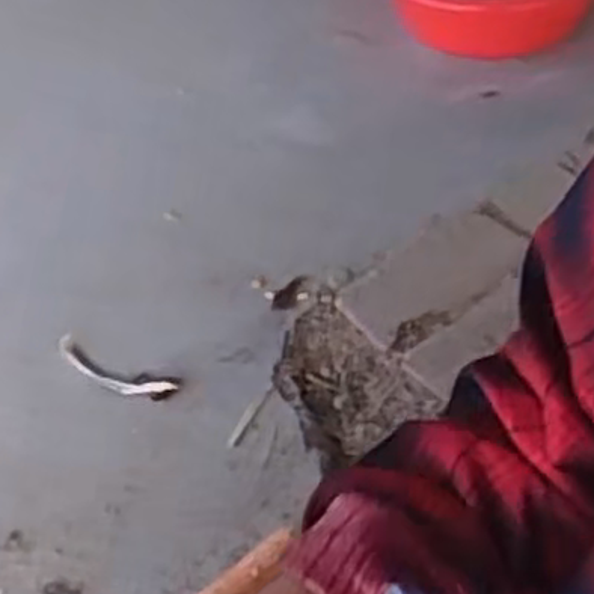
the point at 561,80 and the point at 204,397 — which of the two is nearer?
the point at 204,397

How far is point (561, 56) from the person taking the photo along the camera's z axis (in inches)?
59.88

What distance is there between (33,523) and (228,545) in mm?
192

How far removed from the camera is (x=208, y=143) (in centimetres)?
143.9

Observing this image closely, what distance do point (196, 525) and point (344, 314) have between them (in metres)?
0.302

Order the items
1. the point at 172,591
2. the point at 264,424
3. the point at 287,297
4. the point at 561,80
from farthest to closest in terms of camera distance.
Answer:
the point at 561,80
the point at 287,297
the point at 264,424
the point at 172,591

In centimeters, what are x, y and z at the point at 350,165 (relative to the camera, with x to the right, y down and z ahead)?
(7.0, -17.3, 135.8)

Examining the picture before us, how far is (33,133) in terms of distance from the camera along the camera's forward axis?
147.4cm

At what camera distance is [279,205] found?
1.293 metres

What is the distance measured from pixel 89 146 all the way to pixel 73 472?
53.0 centimetres

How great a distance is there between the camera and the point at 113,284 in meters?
1.219

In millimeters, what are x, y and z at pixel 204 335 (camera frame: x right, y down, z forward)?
(-105, 43, 1182)

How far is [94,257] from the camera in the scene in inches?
49.12

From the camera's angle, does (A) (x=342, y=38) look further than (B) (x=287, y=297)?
Yes

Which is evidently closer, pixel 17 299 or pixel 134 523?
pixel 134 523

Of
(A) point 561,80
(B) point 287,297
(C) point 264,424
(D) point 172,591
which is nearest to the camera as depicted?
(D) point 172,591

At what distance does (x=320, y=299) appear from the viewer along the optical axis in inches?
47.08

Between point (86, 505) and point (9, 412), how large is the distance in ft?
0.538

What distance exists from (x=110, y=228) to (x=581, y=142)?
61.7 cm

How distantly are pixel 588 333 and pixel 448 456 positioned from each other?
0.247 feet

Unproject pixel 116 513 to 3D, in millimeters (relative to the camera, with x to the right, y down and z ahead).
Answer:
(-173, 206, 1019)

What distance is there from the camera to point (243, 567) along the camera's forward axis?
935mm

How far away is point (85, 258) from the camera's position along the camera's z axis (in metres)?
1.252
